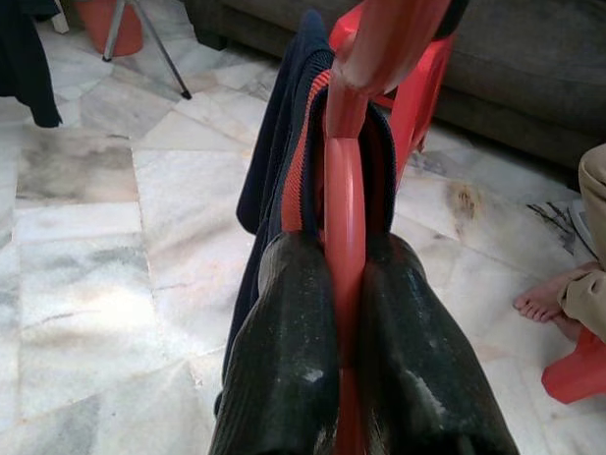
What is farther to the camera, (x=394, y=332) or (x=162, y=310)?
(x=162, y=310)

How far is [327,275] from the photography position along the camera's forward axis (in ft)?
0.241

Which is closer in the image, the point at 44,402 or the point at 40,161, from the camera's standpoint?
the point at 44,402

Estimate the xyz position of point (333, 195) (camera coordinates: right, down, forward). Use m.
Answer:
(0.006, -0.007, 0.081)

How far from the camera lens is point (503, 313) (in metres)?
0.995

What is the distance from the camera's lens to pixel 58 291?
2.875ft

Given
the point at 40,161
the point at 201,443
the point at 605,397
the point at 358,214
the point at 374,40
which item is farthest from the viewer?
the point at 40,161

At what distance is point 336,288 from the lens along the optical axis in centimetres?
7.7

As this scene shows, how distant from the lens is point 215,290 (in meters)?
0.922

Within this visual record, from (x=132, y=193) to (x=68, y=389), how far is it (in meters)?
0.504

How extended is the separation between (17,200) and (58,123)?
241 millimetres

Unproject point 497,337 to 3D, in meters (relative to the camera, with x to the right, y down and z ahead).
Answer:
(0.472, 0.267, 0.946)

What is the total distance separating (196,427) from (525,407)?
0.693 meters

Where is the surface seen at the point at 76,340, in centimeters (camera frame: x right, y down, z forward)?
(-46.7, 23.3, 81.8)

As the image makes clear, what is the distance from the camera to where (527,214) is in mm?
1243

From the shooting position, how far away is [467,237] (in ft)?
3.829

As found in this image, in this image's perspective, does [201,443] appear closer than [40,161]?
Yes

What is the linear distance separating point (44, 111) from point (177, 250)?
1.744 ft

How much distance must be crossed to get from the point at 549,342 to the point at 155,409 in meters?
0.910

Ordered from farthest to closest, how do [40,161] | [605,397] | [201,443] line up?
[40,161] → [605,397] → [201,443]

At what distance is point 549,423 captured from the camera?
83.4cm

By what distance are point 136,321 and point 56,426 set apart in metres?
0.225

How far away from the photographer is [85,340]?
82.0 cm
